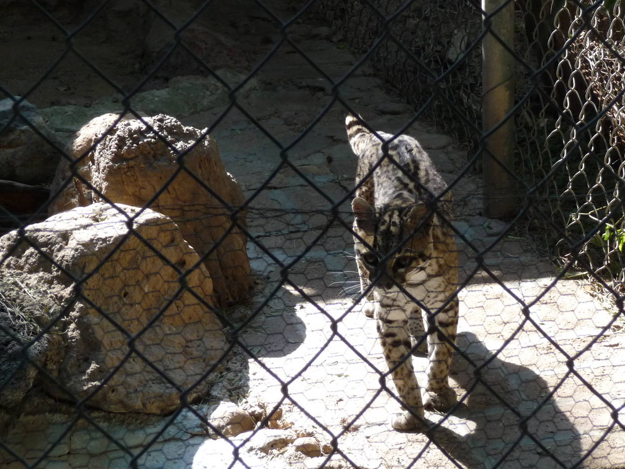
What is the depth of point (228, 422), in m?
3.10
